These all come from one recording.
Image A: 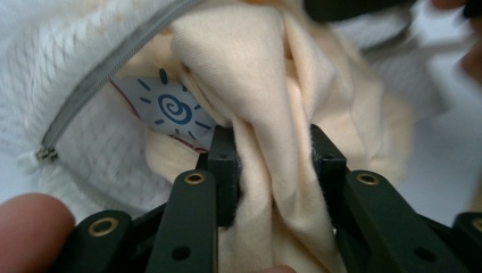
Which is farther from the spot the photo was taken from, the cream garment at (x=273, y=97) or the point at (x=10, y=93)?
The point at (x=10, y=93), by depth.
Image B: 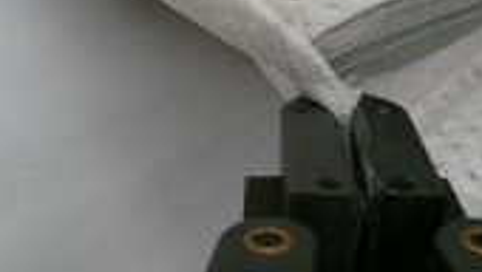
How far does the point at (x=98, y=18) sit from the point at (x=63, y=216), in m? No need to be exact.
Approximately 0.07 m.
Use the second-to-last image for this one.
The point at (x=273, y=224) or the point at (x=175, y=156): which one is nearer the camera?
I'd say the point at (x=273, y=224).
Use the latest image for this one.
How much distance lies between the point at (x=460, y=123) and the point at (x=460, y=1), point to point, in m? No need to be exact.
approx 0.04 m
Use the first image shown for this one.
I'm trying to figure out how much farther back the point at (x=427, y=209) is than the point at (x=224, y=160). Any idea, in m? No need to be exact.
0.08 m, approximately.
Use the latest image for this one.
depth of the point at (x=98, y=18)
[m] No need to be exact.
Looks like 0.19 m.
